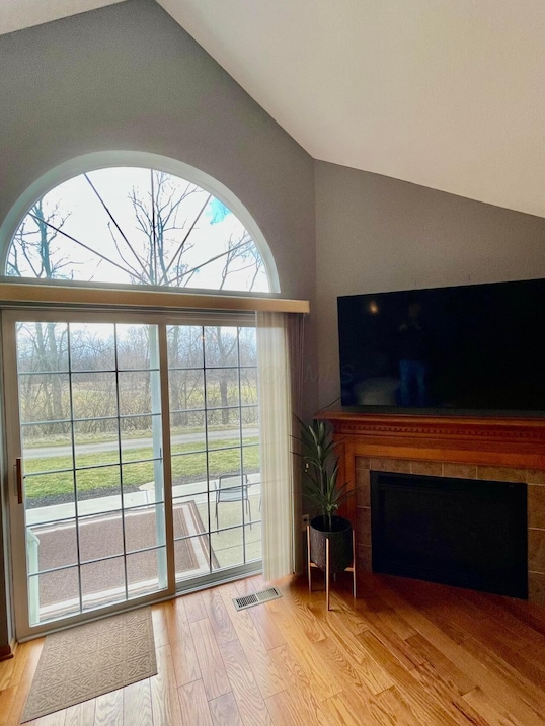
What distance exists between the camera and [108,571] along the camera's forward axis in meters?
2.49

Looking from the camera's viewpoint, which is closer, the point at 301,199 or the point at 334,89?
the point at 334,89

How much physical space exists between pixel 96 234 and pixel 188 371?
1079mm

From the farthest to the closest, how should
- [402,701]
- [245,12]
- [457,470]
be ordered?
[457,470]
[245,12]
[402,701]

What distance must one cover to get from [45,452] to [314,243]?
2.44 m

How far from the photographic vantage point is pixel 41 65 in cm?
225

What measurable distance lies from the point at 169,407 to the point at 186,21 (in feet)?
8.36

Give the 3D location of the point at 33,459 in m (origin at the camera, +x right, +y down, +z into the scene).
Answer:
(-1.46, 0.60, 2.32)

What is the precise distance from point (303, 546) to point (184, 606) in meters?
0.94

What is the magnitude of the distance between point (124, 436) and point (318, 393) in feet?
4.87

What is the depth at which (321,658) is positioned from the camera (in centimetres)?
196

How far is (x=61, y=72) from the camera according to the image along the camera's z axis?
2295 millimetres

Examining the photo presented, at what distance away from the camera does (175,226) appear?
2707 millimetres

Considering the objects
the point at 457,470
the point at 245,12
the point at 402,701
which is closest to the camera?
the point at 402,701

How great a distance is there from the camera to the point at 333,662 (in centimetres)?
192

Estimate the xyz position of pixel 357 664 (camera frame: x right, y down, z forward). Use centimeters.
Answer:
(46, 162, 189)

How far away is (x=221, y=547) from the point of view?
2.81 meters

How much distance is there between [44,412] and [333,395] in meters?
2.01

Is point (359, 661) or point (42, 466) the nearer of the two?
point (359, 661)

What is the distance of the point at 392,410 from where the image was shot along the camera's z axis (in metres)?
2.72

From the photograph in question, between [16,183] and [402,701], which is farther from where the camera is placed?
[16,183]

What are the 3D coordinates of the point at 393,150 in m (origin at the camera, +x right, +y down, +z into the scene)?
(0.79, -1.37, 2.38)

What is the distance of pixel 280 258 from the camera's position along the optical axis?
2872 mm
